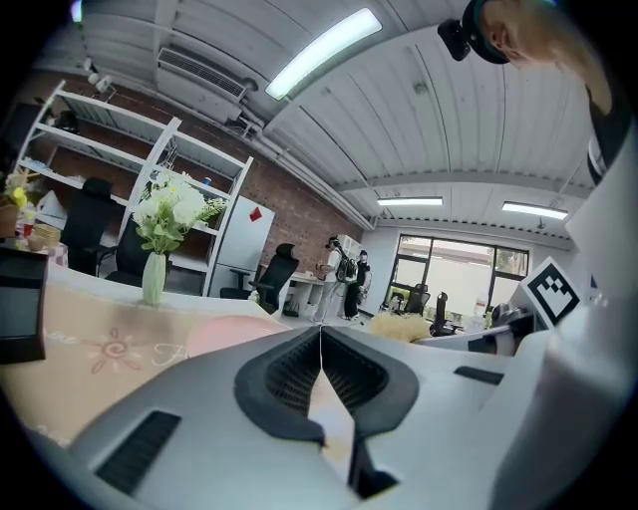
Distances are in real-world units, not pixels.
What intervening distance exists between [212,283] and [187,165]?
1.631m

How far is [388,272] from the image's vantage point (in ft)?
13.012

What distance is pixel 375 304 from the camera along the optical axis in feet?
12.874

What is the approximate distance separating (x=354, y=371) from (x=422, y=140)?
2488 millimetres

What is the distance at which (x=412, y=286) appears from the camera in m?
3.515

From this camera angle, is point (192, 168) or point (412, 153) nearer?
point (192, 168)

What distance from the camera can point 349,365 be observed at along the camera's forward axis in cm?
7.3

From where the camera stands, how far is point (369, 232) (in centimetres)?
460.1

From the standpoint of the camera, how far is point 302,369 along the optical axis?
3.27 inches

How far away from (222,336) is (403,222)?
4.543m

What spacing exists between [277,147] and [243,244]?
5.192 feet

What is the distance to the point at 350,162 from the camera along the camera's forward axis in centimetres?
234.9

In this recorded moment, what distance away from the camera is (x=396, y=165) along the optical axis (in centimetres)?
214.9

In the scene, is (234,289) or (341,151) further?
(341,151)

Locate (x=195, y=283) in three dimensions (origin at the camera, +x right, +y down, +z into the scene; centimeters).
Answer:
(-164.4, 41.4, 167.3)

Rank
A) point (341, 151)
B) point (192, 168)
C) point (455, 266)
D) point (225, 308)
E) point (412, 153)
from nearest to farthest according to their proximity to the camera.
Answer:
1. point (225, 308)
2. point (192, 168)
3. point (412, 153)
4. point (341, 151)
5. point (455, 266)

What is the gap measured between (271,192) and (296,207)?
1.947 ft

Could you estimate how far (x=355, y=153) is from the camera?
221.1cm

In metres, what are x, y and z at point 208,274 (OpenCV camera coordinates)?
(-1.204, 0.240, 1.433)

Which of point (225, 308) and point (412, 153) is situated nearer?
point (225, 308)

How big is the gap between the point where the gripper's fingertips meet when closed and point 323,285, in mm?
2448

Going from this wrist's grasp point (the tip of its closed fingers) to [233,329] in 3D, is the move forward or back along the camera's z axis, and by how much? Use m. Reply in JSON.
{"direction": "forward", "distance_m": 0.194}

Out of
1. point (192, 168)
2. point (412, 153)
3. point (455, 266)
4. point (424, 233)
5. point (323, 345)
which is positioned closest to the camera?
point (323, 345)

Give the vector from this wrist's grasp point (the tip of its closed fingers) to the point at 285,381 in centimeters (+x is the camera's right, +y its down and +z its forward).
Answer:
(-2.6, 1.6, -4.4)

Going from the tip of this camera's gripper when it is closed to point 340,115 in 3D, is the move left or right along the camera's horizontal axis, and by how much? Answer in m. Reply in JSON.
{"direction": "right", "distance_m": 0.275}

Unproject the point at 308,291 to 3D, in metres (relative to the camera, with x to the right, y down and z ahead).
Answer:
(-0.188, 0.719, 2.732)

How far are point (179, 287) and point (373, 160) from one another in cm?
345.7
